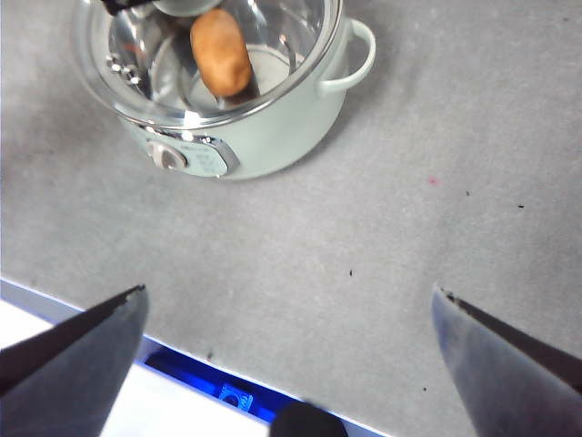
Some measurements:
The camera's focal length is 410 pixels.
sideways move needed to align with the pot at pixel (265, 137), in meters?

left 0.030

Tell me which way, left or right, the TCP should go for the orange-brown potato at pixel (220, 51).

left

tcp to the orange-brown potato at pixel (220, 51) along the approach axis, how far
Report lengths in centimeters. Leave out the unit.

30.3

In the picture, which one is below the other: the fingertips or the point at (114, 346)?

the point at (114, 346)

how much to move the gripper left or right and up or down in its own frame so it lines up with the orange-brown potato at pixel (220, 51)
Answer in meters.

left 0.072, up 0.078

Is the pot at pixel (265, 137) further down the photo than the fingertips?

no

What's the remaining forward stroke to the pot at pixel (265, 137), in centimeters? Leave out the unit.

26.2

